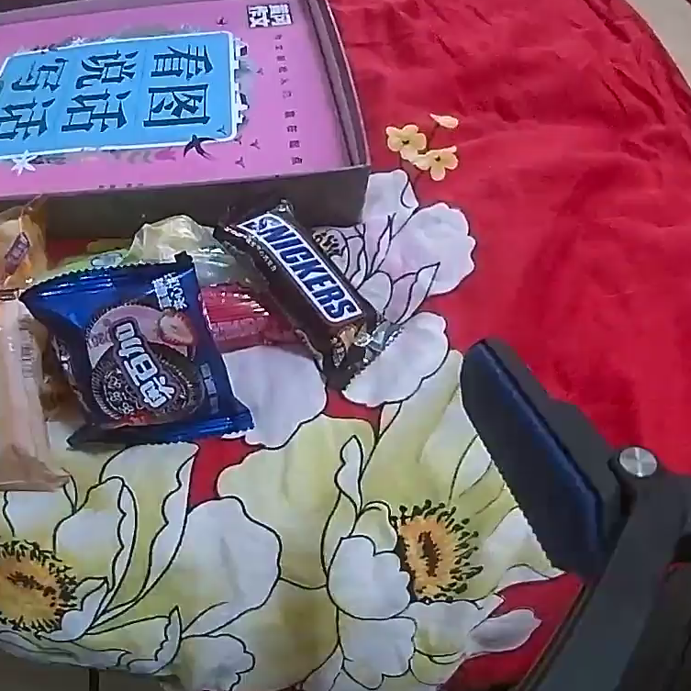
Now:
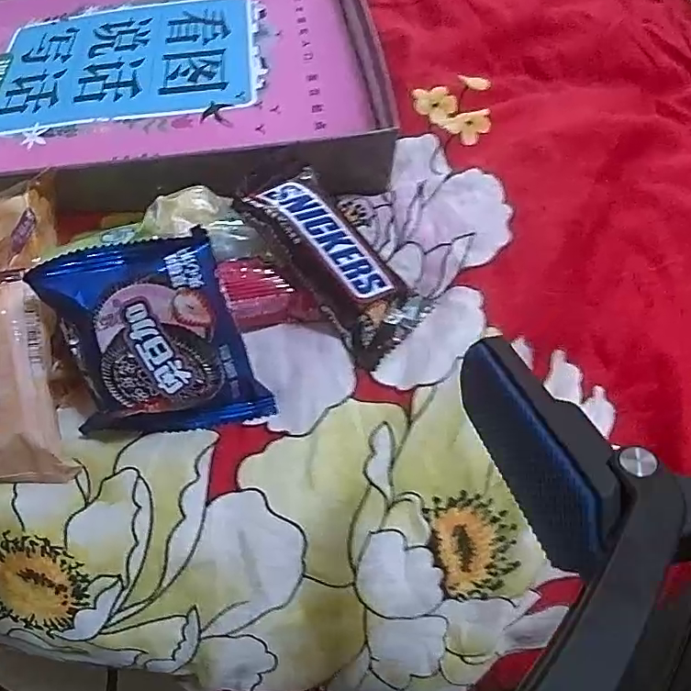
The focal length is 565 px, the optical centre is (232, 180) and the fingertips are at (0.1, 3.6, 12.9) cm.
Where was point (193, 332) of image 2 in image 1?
[177, 351]
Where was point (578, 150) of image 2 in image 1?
[543, 186]
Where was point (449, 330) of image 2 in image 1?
[415, 353]
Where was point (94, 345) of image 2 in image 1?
[85, 361]
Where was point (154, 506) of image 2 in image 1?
[138, 512]
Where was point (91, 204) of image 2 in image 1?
[80, 229]
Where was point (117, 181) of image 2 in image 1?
[105, 208]
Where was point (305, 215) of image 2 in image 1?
[281, 244]
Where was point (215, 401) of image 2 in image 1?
[195, 416]
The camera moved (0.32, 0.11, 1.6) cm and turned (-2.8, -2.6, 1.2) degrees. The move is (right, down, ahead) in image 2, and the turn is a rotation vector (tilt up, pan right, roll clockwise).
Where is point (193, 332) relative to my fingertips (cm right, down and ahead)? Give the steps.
Same point in image 1: (177, 351)
Lens distortion: too large to triangulate
Depth by eye ~ 18.5 cm
Right of the camera = (x - centre x) * depth / focal length = (193 - 232) * 18.5 / 565 = -1.3 cm
Down from the camera = (y - centre y) * depth / focal length = (332 - 180) * 18.5 / 565 = 5.0 cm
From the fingertips = (right, down, depth) - fingertips = (-1.3, 5.0, 18.5) - (0.1, 3.6, 12.9) = (-1.4, 1.4, 5.6) cm
Between the fingers? no
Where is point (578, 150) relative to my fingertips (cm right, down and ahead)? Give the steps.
Same point in image 1: (543, 186)
Lens distortion: too large to triangulate
Depth by eye ~ 22.6 cm
Right of the camera ~ 16.1 cm
Down from the camera ~ -1.4 cm
From the fingertips = (right, down, depth) - fingertips = (16.1, -1.4, 22.6) - (0.1, 3.6, 12.9) = (16.0, -5.0, 9.7) cm
Between the fingers? no
